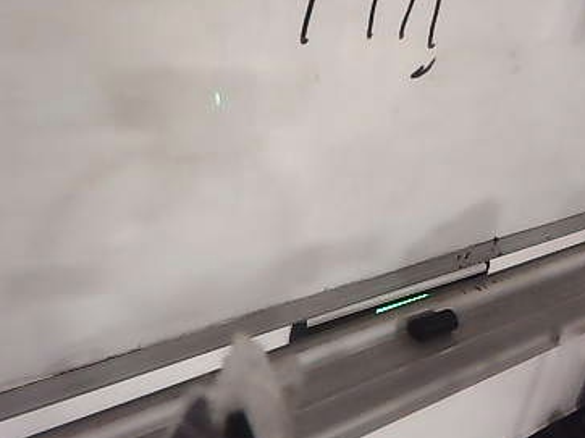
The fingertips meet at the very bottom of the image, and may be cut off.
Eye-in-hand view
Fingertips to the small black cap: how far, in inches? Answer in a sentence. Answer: The fingertips are 17.0 in from the small black cap.
